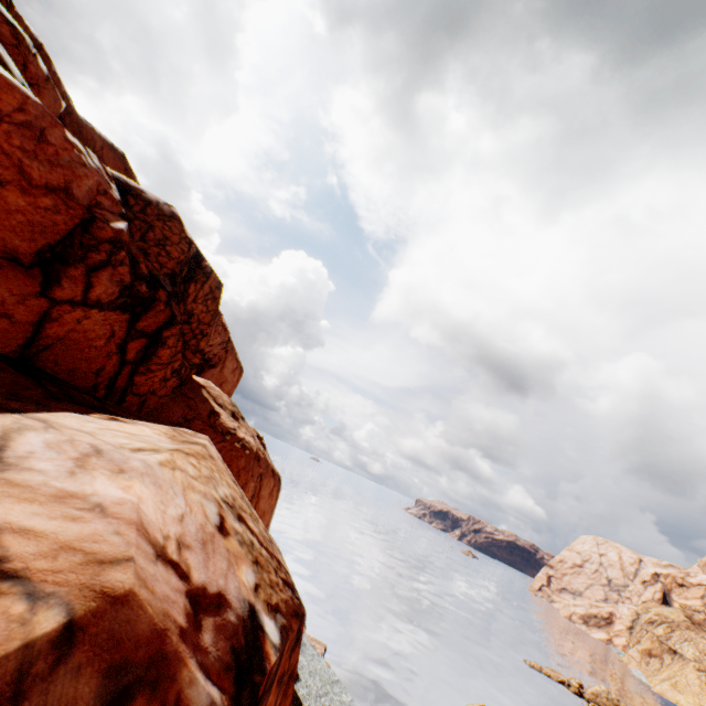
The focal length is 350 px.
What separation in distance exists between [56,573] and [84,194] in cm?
1107

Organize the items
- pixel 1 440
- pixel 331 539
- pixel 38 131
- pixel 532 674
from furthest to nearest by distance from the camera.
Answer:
pixel 331 539 → pixel 532 674 → pixel 38 131 → pixel 1 440

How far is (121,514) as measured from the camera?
13.7 ft

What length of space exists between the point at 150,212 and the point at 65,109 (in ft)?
52.1

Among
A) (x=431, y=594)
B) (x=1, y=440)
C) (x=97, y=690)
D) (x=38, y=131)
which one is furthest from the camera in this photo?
(x=431, y=594)

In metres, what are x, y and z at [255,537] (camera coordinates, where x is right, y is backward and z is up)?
(-1.91, -6.92, -3.62)

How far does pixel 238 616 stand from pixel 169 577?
4.32 feet

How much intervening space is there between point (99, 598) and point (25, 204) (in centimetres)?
1000

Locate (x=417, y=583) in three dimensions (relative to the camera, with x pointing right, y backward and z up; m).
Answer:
(13.19, -72.12, -46.99)

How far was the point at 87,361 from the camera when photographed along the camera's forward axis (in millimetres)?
11016

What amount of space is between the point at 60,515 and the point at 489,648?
228 feet

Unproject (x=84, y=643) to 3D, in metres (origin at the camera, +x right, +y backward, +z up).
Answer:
(-2.19, -2.88, -2.37)

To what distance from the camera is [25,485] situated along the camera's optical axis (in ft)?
13.1

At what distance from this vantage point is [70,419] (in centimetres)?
631

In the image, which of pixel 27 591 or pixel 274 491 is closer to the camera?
pixel 27 591

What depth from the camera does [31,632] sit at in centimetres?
269

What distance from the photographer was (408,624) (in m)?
48.6

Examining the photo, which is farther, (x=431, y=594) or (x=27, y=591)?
(x=431, y=594)

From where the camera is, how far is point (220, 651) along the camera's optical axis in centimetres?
405

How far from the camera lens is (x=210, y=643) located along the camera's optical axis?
13.1 feet

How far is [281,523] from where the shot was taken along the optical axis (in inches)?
2844

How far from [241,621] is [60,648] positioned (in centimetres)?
250

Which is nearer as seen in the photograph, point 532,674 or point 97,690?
point 97,690
